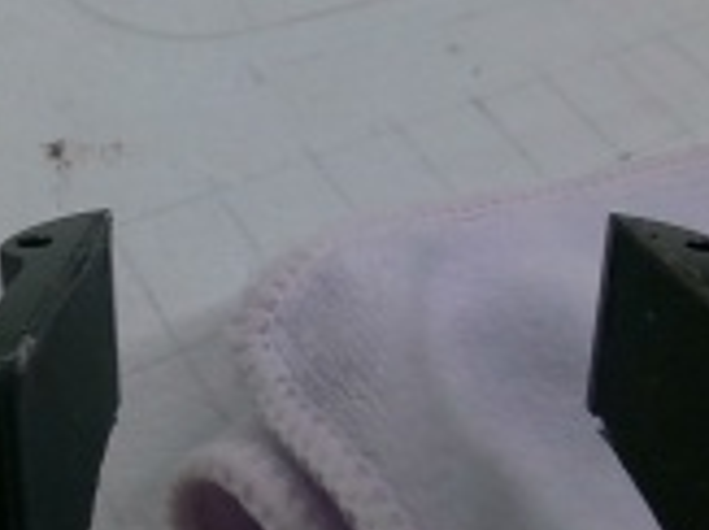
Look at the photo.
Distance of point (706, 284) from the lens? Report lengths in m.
Maybe 0.090 m.
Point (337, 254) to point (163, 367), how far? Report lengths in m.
The distance is about 0.031 m.
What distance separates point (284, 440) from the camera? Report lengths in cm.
Around 10.5 cm.
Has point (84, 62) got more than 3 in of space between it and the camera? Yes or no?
yes
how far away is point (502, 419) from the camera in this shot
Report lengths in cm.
About 13.1 cm.
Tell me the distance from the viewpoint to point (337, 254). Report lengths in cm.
That's 14.2 cm.
